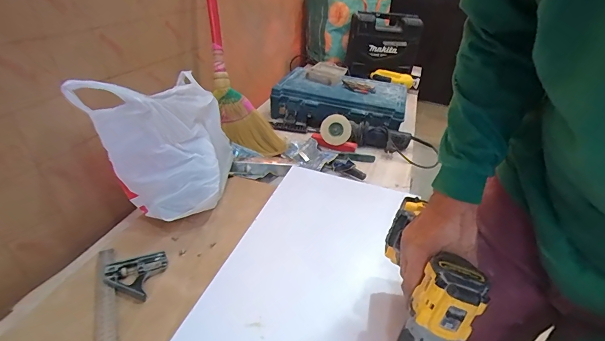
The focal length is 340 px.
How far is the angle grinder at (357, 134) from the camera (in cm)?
112.2
